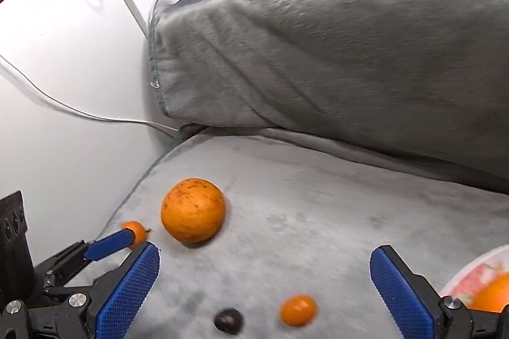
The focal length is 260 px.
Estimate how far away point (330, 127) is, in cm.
27.0
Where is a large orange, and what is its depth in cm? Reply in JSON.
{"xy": [193, 207], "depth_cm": 25.1}
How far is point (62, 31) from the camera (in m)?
0.25
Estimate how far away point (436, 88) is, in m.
0.15
